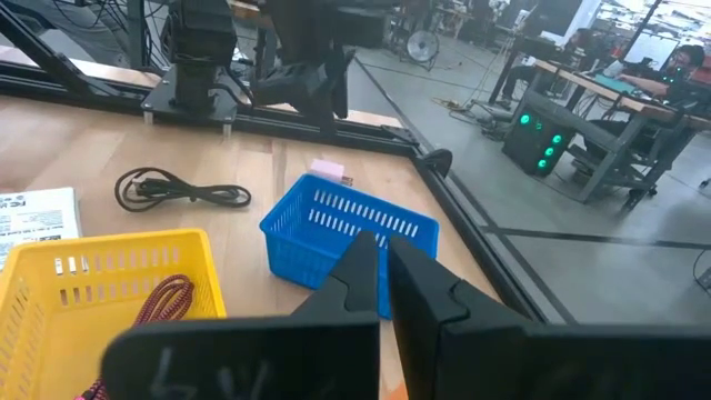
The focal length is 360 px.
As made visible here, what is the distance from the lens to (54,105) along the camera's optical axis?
1.570 feet

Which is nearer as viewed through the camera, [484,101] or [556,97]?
[556,97]

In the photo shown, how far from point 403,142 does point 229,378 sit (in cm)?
62.6

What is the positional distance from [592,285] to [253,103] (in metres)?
2.22

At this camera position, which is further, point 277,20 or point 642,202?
point 642,202

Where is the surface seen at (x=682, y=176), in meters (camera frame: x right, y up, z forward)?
(4.076, 0.319, 4.451)

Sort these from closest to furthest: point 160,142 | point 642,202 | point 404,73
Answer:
point 160,142 → point 642,202 → point 404,73

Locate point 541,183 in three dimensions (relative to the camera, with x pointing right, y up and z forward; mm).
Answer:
(1642, 157, 3165)

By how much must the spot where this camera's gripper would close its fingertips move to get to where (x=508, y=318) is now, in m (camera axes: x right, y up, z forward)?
(0.016, -0.002, -0.047)

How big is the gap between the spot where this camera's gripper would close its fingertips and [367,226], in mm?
283

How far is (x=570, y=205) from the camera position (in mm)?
2953

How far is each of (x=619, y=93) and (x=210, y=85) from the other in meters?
3.18

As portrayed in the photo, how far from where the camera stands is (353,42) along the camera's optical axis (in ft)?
1.11

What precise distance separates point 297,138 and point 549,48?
149.51 inches

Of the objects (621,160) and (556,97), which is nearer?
(621,160)

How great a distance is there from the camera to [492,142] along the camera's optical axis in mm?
3753

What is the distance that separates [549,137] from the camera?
315.2 centimetres

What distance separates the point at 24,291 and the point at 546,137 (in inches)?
140.80

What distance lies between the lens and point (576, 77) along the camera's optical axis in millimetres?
3085

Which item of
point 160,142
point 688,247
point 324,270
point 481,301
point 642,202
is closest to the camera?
point 481,301

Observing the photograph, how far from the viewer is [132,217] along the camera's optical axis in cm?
34.6

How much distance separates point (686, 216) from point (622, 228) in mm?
1186

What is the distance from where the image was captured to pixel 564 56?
345.8cm

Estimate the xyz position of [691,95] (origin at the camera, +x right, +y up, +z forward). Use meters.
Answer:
(2.525, 0.800, 2.689)

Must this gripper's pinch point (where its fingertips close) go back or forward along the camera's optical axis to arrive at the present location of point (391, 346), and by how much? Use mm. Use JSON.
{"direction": "forward", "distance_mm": 194}

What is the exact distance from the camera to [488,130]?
386.4cm

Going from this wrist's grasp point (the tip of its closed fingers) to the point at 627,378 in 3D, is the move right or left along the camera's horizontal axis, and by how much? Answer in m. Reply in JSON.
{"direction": "right", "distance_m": 0.020}
